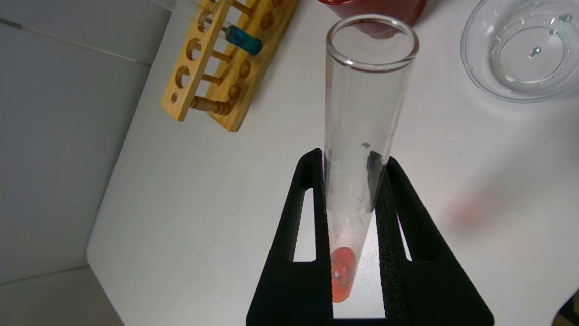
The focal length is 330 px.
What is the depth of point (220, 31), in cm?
31.3
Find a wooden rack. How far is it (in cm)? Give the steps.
Pixel: (269, 7)
Edge pixels: (187, 32), (267, 68)
Size in the image = √((267 − 187)² + (68 − 32)²) = 88 px
Actual size ≈ 9.2 cm
Depth = focal length × actual size / size in the image = 330 × 9.2 / 88 = 34.5 cm
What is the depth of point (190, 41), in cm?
32.5
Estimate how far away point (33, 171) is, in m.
0.481
